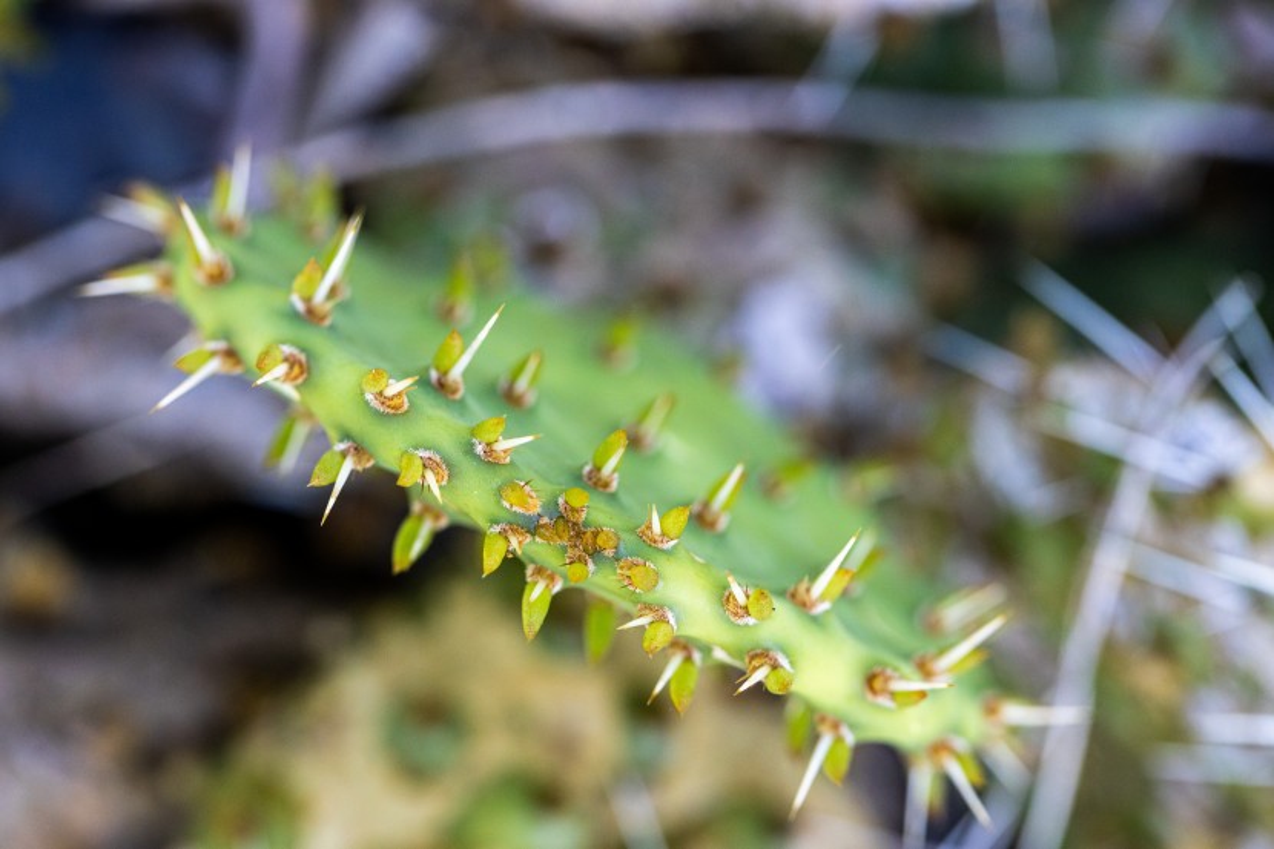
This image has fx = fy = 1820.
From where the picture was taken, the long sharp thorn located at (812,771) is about 17.7 cm away.
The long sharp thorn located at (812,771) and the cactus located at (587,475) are 3.8 cm apart.
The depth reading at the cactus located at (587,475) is 16.6 cm.
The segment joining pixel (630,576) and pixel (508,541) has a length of 1.1 cm.
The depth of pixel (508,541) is 15.6 cm.
